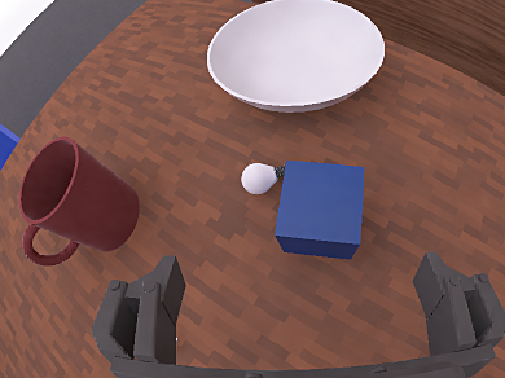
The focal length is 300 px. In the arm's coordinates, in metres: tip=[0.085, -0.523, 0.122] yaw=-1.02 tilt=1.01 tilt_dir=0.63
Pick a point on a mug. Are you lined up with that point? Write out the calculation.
Mug: pixel (84, 205)
Going straight down, the gripper lands at: (310, 291)
Error right in the image ≈ -0.162 m
Error up in the image ≈ 0.054 m
Image right, in the arm's axes = (cos(yaw), sin(yaw)) = (cos(-1.02), sin(-1.02)) = (0.523, -0.852)
Image up, in the arm's axes = (-sin(yaw), cos(yaw)) = (0.852, 0.523)
Move = error right × image right + error up × image up = -0.162 × (0.523, -0.852) + 0.054 × (0.852, 0.523) = (-0.039, 0.166) m
Target = tip + move = (0.085, -0.523) + (-0.039, 0.166) = (0.046, -0.357) m
Distance to move = √((-0.039)² + 0.166²) = 0.171 m
Lined up (within 0.02 m)? 0.171 ≥ 0.02, so no
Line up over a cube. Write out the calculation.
Cube: pixel (320, 209)
Going straight down, the gripper lands at: (310, 291)
Error right in the image ≈ 0.009 m
Error up in the image ≈ 0.047 m
Image right, in the arm's axes = (cos(yaw), sin(yaw)) = (cos(-1.02), sin(-1.02)) = (0.523, -0.852)
Image up, in the arm's axes = (-sin(yaw), cos(yaw)) = (0.852, 0.523)
Move = error right × image right + error up × image up = 0.009 × (0.523, -0.852) + 0.047 × (0.852, 0.523) = (0.045, 0.017) m
Target = tip + move = (0.085, -0.523) + (0.045, 0.017) = (0.130, -0.506) m
Distance to move = √(0.045² + 0.017²) = 0.048 m
Lined up to begin with (within 0.02 m)? 0.048 ≥ 0.02, so no
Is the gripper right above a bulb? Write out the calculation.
Bulb: pixel (260, 177)
Going straight down, the gripper lands at: (310, 291)
Error right in the image ≈ -0.034 m
Error up in the image ≈ 0.086 m
Image right, in the arm's axes = (cos(yaw), sin(yaw)) = (cos(-1.02), sin(-1.02)) = (0.523, -0.852)
Image up, in the arm's axes = (-sin(yaw), cos(yaw)) = (0.852, 0.523)
Move = error right × image right + error up × image up = -0.034 × (0.523, -0.852) + 0.086 × (0.852, 0.523) = (0.055, 0.074) m
Target = tip + move = (0.085, -0.523) + (0.055, 0.074) = (0.140, -0.449) m
Distance to move = √(0.055² + 0.074²) = 0.092 m
Lined up (within 0.02 m)? 0.092 ≥ 0.02, so no
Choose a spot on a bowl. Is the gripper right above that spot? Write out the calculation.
Bowl: pixel (295, 55)
Going straight down, the gripper lands at: (310, 291)
Error right in the image ≈ -0.003 m
Error up in the image ≈ 0.249 m
Image right, in the arm's axes = (cos(yaw), sin(yaw)) = (cos(-1.02), sin(-1.02)) = (0.523, -0.852)
Image up, in the arm's axes = (-sin(yaw), cos(yaw)) = (0.852, 0.523)
Move = error right × image right + error up × image up = -0.003 × (0.523, -0.852) + 0.249 × (0.852, 0.523) = (0.211, 0.133) m
Target = tip + move = (0.085, -0.523) + (0.211, 0.133) = (0.296, -0.390) m
Distance to move = √(0.211² + 0.133²) = 0.249 m
Lined up (within 0.02 m)? 0.249 ≥ 0.02, so no
